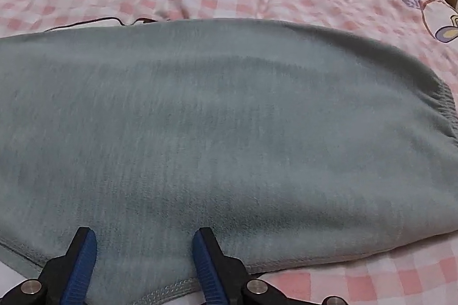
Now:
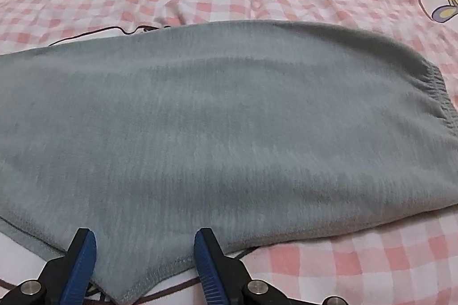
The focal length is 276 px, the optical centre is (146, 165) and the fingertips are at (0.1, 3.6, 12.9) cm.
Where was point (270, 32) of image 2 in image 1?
[280, 33]
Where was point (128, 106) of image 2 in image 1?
[124, 102]
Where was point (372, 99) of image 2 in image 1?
[384, 112]
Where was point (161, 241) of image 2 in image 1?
[159, 263]
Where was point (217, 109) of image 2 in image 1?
[224, 110]
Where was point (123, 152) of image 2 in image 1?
[118, 154]
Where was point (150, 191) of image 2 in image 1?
[148, 202]
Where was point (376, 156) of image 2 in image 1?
[390, 172]
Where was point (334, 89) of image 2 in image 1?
[346, 99]
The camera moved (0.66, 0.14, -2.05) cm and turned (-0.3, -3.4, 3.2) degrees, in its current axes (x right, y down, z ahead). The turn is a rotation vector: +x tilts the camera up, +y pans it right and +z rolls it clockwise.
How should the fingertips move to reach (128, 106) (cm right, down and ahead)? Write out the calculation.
Match in image 1: (124, 102)
Lens distortion: small
With the camera's turn undone = (124, 102) rotated by (0.3, 3.4, -3.2) degrees = (137, 102)
Disparity in x = 137 - 128 = 9 px, too small to triangulate
Depth ~ 17.8 cm
Right of the camera = (x - centre x) * depth / focal length = (128 - 146) * 17.8 / 276 = -1.2 cm
Down from the camera = (y - centre y) * depth / focal length = (106 - 165) * 17.8 / 276 = -3.8 cm
From the fingertips = (right, down, depth) - fingertips = (-1.2, -3.8, 17.8) - (0.1, 3.6, 12.9) = (-1.3, -7.4, 4.9) cm
Between the fingers? no
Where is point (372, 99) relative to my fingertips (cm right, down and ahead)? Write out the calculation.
Match in image 1: (384, 112)
Lens distortion: too large to triangulate
Depth ~ 14.4 cm
Right of the camera ~ 16.2 cm
Down from the camera ~ -4.8 cm
From the fingertips = (right, down, depth) - fingertips = (16.2, -4.8, 14.4) - (0.1, 3.6, 12.9) = (16.1, -8.4, 1.5) cm
Between the fingers? no
